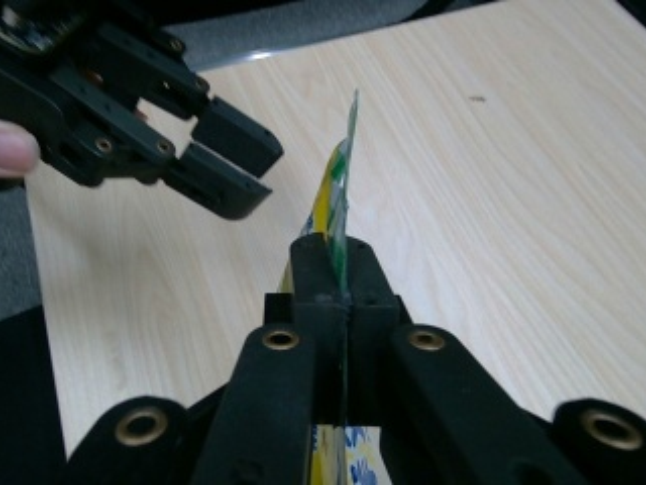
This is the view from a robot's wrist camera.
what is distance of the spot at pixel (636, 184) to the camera 0.374 m
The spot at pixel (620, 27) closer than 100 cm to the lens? yep
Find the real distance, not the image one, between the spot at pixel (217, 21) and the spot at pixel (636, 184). 1.124 m
